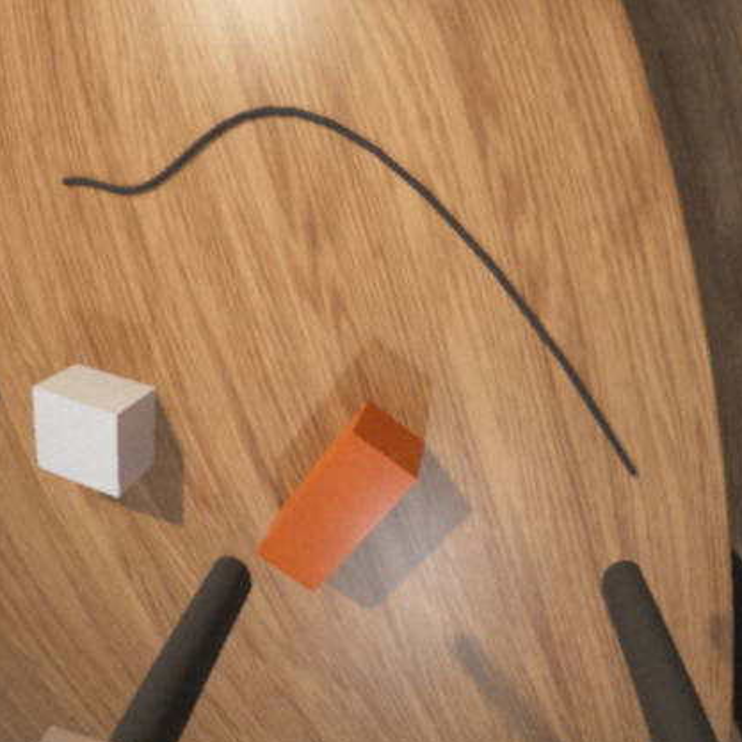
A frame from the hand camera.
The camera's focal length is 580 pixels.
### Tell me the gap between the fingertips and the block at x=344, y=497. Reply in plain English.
83 millimeters away.

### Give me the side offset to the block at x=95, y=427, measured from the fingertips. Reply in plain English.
Probably 160 millimeters to the left.

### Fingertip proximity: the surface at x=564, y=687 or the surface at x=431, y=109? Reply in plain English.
the surface at x=431, y=109

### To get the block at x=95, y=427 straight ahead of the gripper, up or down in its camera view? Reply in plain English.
Move up in the image.

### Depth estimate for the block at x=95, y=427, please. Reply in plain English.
It's roughly 236 millimeters from the lens.

